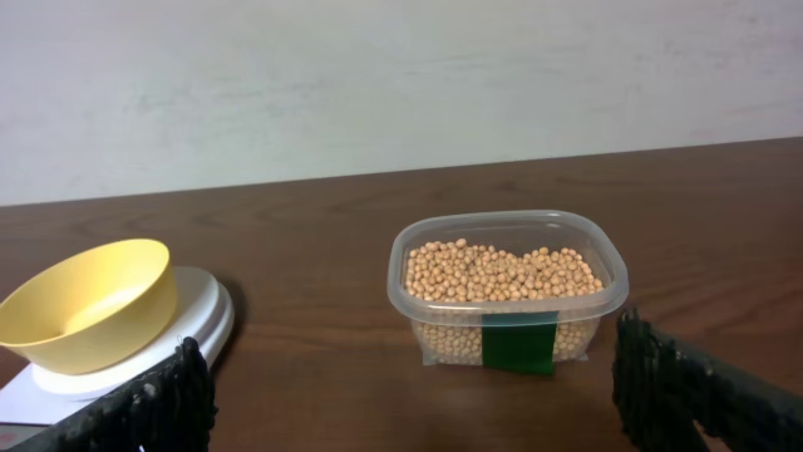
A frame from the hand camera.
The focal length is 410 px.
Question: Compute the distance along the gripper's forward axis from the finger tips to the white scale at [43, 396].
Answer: Counting only the direction the gripper points, the white scale at [43, 396] is ahead of the jaw tips by 0.142 m.

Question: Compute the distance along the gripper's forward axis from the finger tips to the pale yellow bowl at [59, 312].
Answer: Counting only the direction the gripper points, the pale yellow bowl at [59, 312] is ahead of the jaw tips by 0.191 m.

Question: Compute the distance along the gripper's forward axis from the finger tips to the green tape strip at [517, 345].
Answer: Counting only the direction the gripper points, the green tape strip at [517, 345] is ahead of the jaw tips by 0.142 m.

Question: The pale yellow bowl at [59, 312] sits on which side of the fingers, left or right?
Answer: With the gripper as reference, the pale yellow bowl at [59, 312] sits to the left.

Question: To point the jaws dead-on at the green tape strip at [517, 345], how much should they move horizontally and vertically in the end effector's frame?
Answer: To center the green tape strip at [517, 345] on the tool axis, the gripper moves 0.079 m to the right and 0.116 m down.

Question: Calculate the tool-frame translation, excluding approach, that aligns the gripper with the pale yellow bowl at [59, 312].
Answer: To line the gripper up with the pale yellow bowl at [59, 312] in its own frame, it should move 0.273 m to the left and 0.127 m down.

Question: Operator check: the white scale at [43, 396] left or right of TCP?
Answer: Relative to my fingers, the white scale at [43, 396] is on my left.

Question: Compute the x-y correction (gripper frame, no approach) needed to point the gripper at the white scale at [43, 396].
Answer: The alignment correction needed for the white scale at [43, 396] in gripper coordinates is 0.259 m to the left and 0.165 m down.

